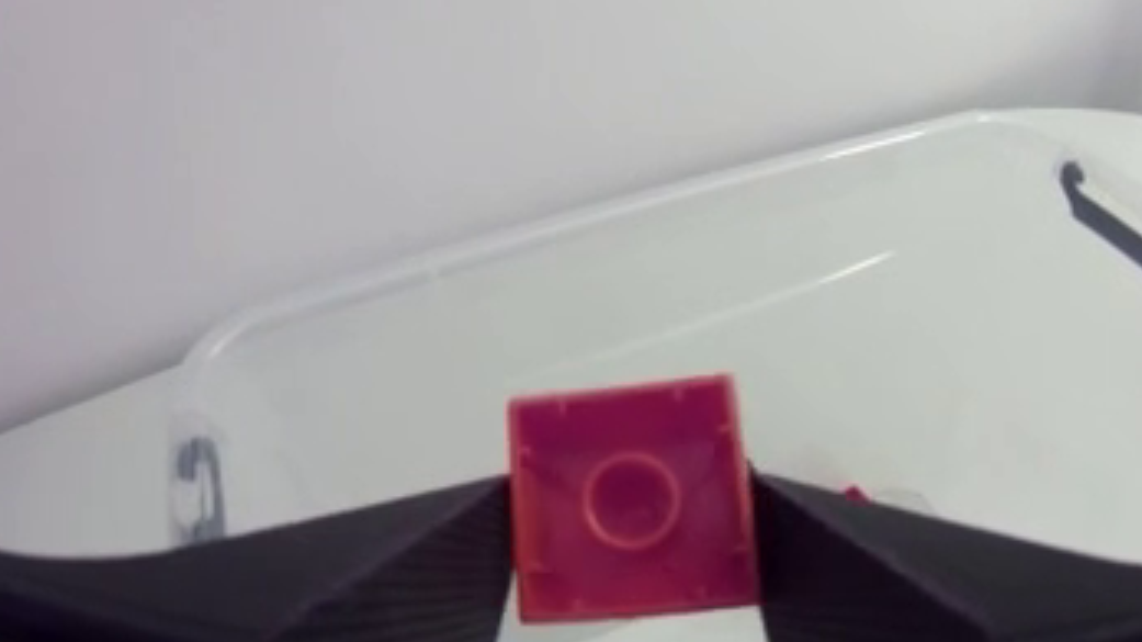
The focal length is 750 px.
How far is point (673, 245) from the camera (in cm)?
20.4
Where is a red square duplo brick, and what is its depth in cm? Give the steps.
Pixel: (630, 469)
Edges: (618, 389), (640, 615)
Apparent size = √((640 - 618)² + (615 - 389)²) = 227 px
Real size ≈ 3.1 cm
Distance from the camera = focal length · real size / apparent size = 750 · 3.1 / 227 = 10.2 cm
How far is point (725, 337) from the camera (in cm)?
22.7
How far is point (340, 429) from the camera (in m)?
0.177
